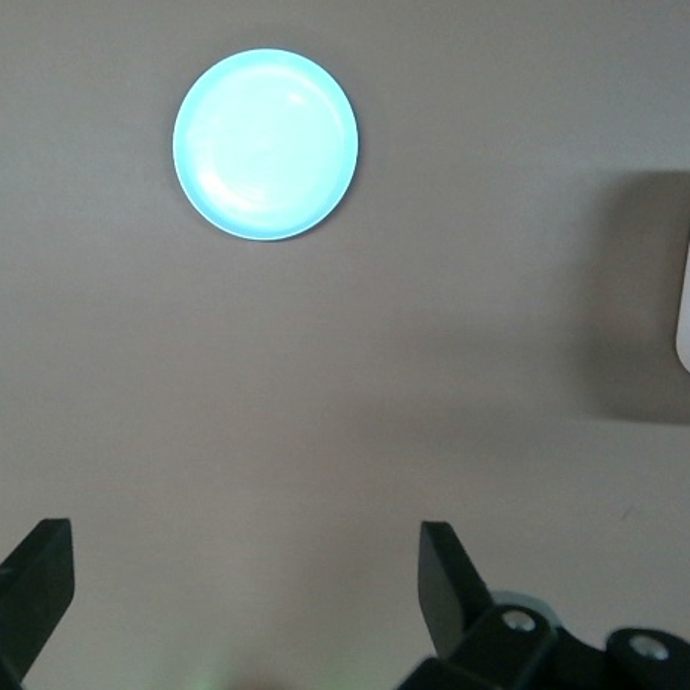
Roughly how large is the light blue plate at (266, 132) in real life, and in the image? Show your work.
Real size ≈ 18.6 cm
Edges: (265, 49), (265, 240)
Size in pixels = 240 - 49 = 191 px
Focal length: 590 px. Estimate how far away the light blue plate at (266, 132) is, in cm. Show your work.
Distance from the camera = focal length * real size / size in pixels = 590 * 18.6 / 191 = 57.5 cm
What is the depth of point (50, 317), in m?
0.641
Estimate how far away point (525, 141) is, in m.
0.585
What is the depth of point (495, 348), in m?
0.615
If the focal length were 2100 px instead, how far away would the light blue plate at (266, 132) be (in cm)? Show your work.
Distance from the camera = focal length * real size / size in pixels = 2100 * 18.6 / 191 = 204.5 cm
